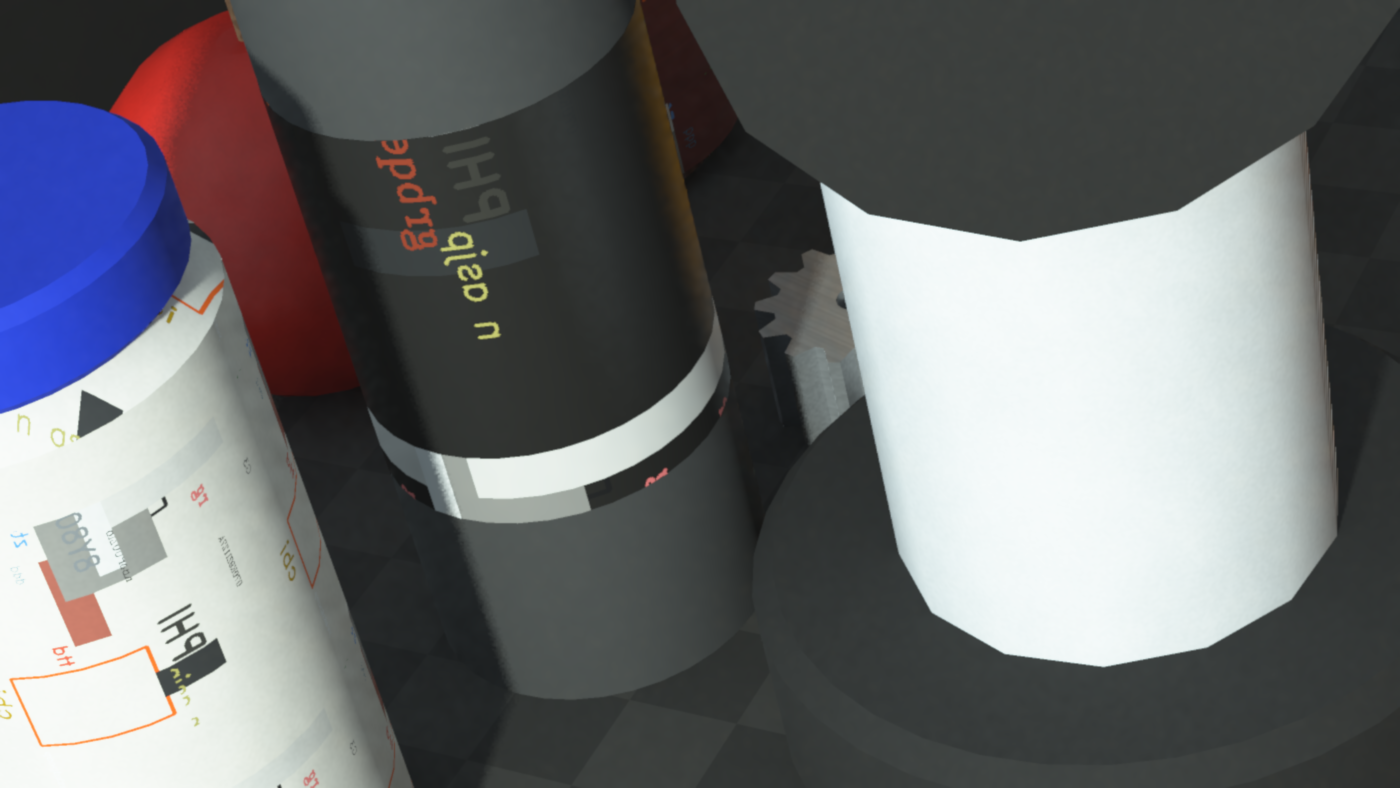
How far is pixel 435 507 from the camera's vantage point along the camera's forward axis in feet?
1.64

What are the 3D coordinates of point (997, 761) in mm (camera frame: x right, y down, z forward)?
(43, 53, 438)

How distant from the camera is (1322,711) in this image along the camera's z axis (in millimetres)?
433

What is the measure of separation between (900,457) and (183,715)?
0.11 metres

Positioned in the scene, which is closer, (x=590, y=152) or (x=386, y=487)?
(x=590, y=152)

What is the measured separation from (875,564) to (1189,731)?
0.206ft

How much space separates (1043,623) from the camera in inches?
17.61

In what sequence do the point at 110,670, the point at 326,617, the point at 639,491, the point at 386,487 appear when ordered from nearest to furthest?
the point at 110,670 < the point at 326,617 < the point at 639,491 < the point at 386,487

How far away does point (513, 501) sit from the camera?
49.1cm

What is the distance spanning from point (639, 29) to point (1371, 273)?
0.555 feet

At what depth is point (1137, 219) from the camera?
40.0 centimetres

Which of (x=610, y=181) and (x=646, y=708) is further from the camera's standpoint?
(x=646, y=708)

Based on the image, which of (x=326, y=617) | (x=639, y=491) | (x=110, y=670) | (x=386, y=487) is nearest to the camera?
(x=110, y=670)

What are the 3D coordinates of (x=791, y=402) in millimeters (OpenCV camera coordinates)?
(17, 2, 560)

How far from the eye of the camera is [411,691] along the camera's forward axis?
52.7cm

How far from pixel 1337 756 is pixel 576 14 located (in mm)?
153

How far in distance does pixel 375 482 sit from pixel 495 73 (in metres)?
0.15

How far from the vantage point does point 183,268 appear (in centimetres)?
40.8

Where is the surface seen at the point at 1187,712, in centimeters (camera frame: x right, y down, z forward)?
(7.0, 4.6, 43.8)

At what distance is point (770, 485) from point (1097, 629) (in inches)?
4.65

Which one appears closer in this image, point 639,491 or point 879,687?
point 879,687

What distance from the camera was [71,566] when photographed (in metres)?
0.41

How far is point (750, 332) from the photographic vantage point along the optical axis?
58.9 centimetres
